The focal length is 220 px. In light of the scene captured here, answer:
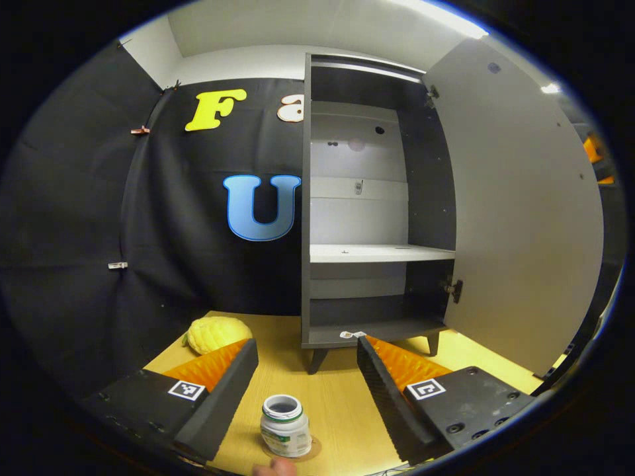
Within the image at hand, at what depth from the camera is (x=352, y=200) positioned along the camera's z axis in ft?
2.21

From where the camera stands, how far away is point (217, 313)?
784mm

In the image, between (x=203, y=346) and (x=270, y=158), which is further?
(x=270, y=158)

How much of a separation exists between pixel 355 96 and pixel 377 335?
2.777 feet

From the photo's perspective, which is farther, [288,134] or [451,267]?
[288,134]

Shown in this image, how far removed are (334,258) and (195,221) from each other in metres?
0.66

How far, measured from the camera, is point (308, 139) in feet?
1.20

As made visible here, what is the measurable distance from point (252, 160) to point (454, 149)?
74.6 centimetres

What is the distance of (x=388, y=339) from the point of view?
1.324 feet

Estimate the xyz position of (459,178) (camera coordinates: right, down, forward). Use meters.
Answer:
(0.334, -0.158, 0.396)

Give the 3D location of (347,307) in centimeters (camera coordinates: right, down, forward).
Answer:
(9.1, 23.3, 58.9)

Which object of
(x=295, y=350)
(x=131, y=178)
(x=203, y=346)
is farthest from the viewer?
(x=131, y=178)

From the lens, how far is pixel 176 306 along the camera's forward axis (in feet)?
2.49

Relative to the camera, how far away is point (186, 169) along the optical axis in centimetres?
75.0

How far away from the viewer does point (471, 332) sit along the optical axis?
12.53 inches

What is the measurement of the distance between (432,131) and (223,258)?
2.962 ft

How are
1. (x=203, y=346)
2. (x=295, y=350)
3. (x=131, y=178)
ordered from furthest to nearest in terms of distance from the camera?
(x=131, y=178) > (x=295, y=350) > (x=203, y=346)

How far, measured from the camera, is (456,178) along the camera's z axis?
41.0 cm

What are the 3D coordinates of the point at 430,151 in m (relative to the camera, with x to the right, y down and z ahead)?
(0.336, -0.290, 0.512)

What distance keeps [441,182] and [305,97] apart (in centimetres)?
41.2

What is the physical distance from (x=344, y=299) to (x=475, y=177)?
1.808 ft

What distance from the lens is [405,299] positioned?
0.63m

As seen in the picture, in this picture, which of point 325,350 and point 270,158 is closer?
point 325,350
